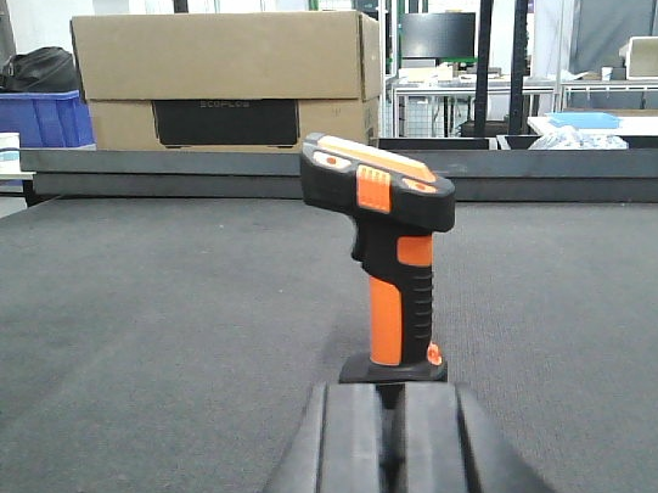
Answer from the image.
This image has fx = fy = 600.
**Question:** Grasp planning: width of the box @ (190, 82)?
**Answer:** 0.216m

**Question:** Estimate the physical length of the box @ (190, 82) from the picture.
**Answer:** 0.500m

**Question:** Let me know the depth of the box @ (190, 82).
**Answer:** 1.001m

